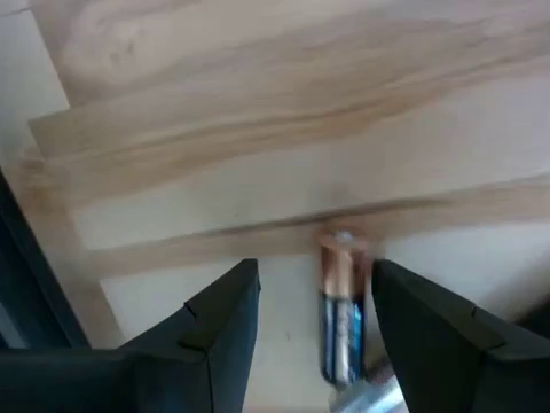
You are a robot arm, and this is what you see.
* **the spot at [274, 41] distance from lens:** 3.7 in.
* **which nearer the spot at [410, 215] or the spot at [309, 332]:** The spot at [410, 215].
* **far object the spot at [405, 23] vs the spot at [42, 221]:** The spot at [42, 221].
* **Euclidean the spot at [316, 161]–the spot at [309, 332]:** 2.5 in.
* **the spot at [163, 29] camera depth:** 3.9 in.
* **measured depth of the spot at [316, 161]:** 4.1 in.
